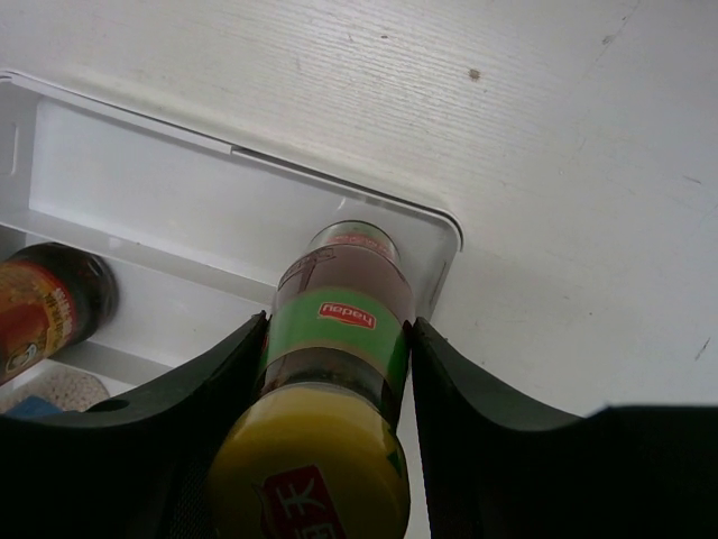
For the log: distance between the surface at (305,301) and the surface at (162,299)? Answer: Approximately 20.1 centimetres
How far is the surface at (423,505) from me, looking through this camera? Answer: Approximately 33.0 centimetres
Compute the norm of the vector from the surface at (423,505) to the surface at (313,219). Answer: Approximately 23.0 centimetres
I'm wondering how far the surface at (222,457) is from the surface at (160,519). Answer: Approximately 1.3 centimetres
Between the surface at (160,519) and the surface at (313,219), which is nearer the lens? Answer: The surface at (160,519)
Is the distance from the camera to the surface at (162,299) greater than the distance to the surface at (305,301)? Answer: Yep
Give me the range from the camera to the surface at (458,62). Answer: Approximately 25.0 centimetres
Where along the depth axis is the surface at (222,457), counting from the camera? Answer: Approximately 8.0 centimetres
